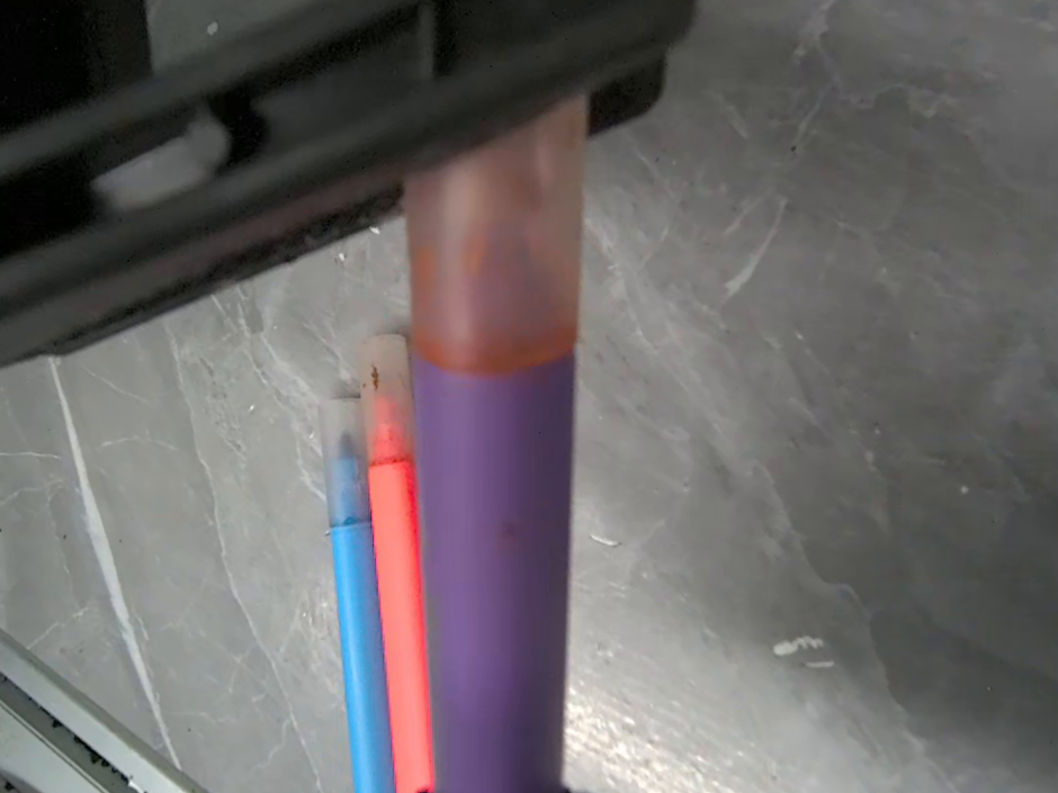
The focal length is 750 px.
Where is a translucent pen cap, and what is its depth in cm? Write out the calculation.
Position in the image: (340, 413)
Opposite edges: (340, 400), (350, 522)
Size in pixels = sqrt((350 - 340)^2 + (522 - 400)^2) = 122 px
Real size: about 3.5 cm
Depth = focal length * real size / size in pixels = 750 * 3.5 / 122 = 21.5 cm
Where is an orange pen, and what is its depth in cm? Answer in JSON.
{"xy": [400, 638], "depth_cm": 21.2}
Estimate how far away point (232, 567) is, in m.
0.252
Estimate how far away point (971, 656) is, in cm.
17.6
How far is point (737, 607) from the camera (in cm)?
19.5
